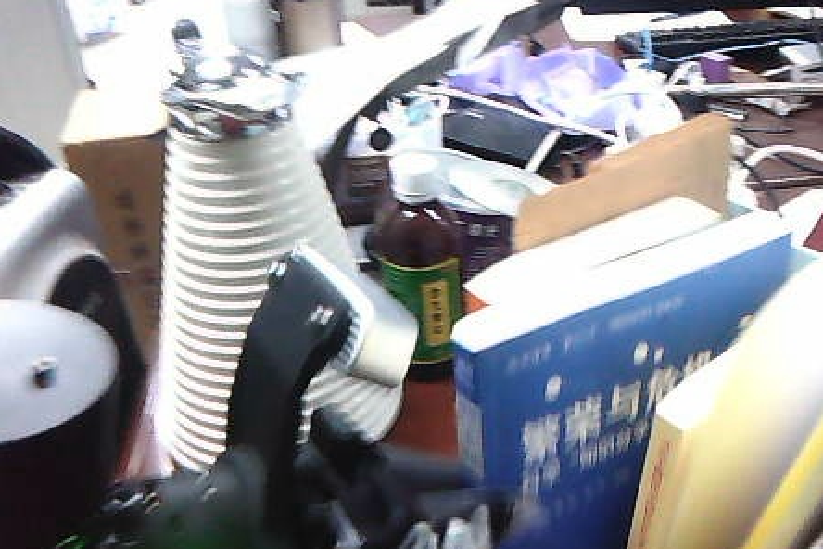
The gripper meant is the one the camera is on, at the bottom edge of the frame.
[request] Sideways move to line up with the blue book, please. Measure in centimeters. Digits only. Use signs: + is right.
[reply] 2.6
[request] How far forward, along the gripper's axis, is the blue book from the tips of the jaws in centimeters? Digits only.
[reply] 19.6
